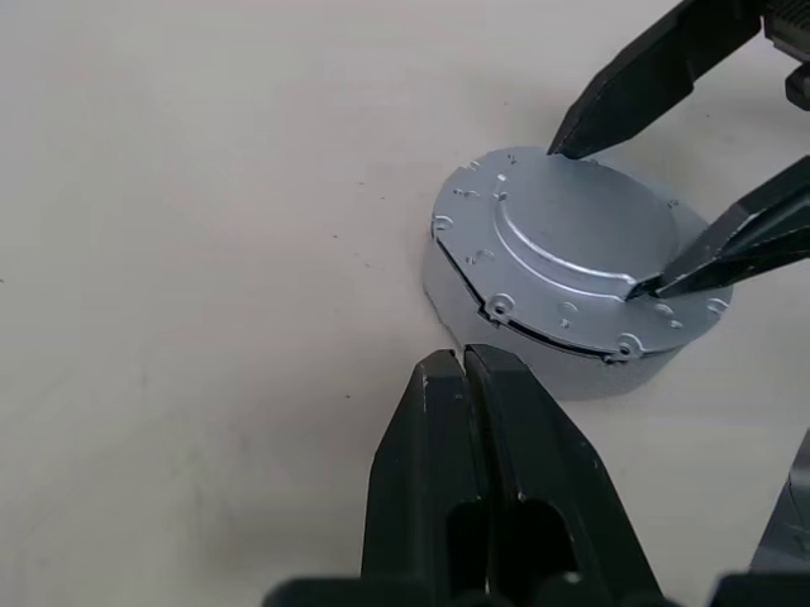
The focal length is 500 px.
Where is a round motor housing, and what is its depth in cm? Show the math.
Position in the image: (544, 243)
Edges: (435, 208), (694, 338)
Apparent span = √((694 − 435)² + (338 − 208)²) = 290 px
True span ≈ 8.0 cm
Depth = focal length × true span / apparent span = 500 × 8.0 / 290 = 13.8 cm
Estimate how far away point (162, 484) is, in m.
0.130
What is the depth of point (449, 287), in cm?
15.0
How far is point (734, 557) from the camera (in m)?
0.134
